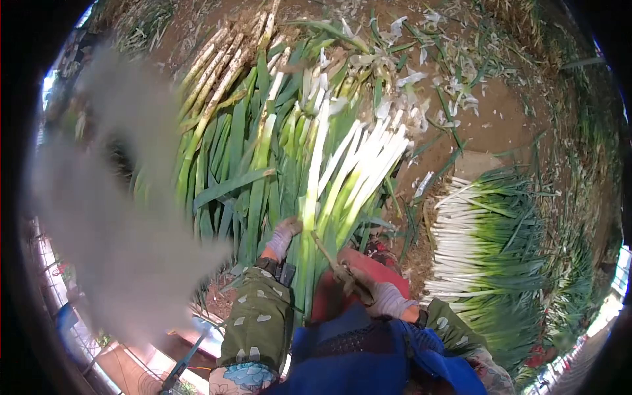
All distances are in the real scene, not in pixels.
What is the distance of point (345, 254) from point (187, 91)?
0.71m

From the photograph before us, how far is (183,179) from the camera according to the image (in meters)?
0.42

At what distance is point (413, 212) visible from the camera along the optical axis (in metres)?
1.17

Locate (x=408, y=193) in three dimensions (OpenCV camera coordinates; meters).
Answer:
(0.463, -0.045, 1.138)

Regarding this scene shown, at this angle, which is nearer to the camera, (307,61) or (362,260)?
(307,61)

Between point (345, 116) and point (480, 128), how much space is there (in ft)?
3.57

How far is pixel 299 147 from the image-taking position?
0.57 metres

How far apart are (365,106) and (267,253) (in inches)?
21.62

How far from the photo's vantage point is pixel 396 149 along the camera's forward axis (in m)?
0.61

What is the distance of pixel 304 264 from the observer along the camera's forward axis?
48.1 cm

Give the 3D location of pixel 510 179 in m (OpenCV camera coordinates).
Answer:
(1.362, -0.163, 1.060)

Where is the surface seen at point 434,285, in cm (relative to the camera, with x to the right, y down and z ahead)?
(60.3, 49.1, 98.5)

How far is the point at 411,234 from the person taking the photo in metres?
1.19

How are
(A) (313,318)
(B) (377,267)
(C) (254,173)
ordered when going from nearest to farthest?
(A) (313,318)
(C) (254,173)
(B) (377,267)

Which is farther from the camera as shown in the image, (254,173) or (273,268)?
(254,173)

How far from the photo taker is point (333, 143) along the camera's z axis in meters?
0.60

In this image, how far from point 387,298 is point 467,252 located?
0.91 meters

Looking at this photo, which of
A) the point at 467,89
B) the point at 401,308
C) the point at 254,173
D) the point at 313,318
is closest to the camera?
the point at 401,308

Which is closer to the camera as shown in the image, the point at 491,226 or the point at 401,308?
the point at 401,308

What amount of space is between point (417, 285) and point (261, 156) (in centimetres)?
105.7

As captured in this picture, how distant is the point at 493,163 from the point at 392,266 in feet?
3.70

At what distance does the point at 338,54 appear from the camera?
1.733ft

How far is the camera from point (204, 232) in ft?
1.60
